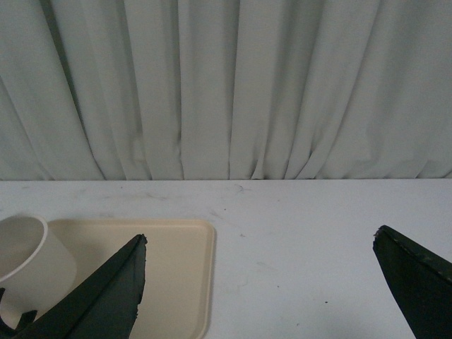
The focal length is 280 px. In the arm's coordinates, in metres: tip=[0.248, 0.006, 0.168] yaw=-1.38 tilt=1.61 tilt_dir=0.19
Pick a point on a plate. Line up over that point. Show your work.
Plate: at (176, 275)
Spot straight below the gripper: below the picture
Offset right in the picture ≈ -0.082 m
Offset up in the picture ≈ 0.205 m
Picture right, in the arm's axes = (cos(yaw), sin(yaw)) = (cos(-1.38), sin(-1.38)) = (0.190, -0.982)
Picture up, in the arm's axes = (-sin(yaw), cos(yaw)) = (0.982, 0.190)
Move = offset right × picture right + offset up × picture up = -0.082 × (0.190, -0.982) + 0.205 × (0.982, 0.190) = (0.186, 0.119) m
New position = tip + move = (0.248, 0.006) + (0.186, 0.119) = (0.434, 0.125) m
Length of the move = √(0.186² + 0.119²) = 0.221 m
Lined up before moving (within 0.02 m)? 0.221 ≥ 0.02, so no
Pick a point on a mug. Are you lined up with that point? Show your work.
Mug: at (28, 269)
Spot straight below the gripper: below the picture
Offset right in the picture ≈ -0.225 m
Offset up in the picture ≈ 0.140 m
Picture right, in the arm's axes = (cos(yaw), sin(yaw)) = (cos(-1.38), sin(-1.38)) = (0.190, -0.982)
Picture up, in the arm's axes = (-sin(yaw), cos(yaw)) = (0.982, 0.190)
Move = offset right × picture right + offset up × picture up = -0.225 × (0.190, -0.982) + 0.140 × (0.982, 0.190) = (0.095, 0.248) m
New position = tip + move = (0.248, 0.006) + (0.095, 0.248) = (0.343, 0.254) m
Length of the move = √(0.095² + 0.248²) = 0.266 m
Lined up (within 0.02 m)? 0.266 ≥ 0.02, so no
